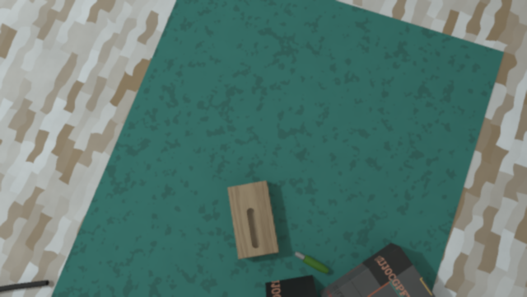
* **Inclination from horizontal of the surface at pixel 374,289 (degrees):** 0
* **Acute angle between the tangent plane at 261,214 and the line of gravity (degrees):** 90
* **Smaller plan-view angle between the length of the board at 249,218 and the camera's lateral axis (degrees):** 80
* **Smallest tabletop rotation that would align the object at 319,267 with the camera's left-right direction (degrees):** 29
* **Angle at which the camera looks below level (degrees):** 81
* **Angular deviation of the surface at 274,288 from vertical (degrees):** 32
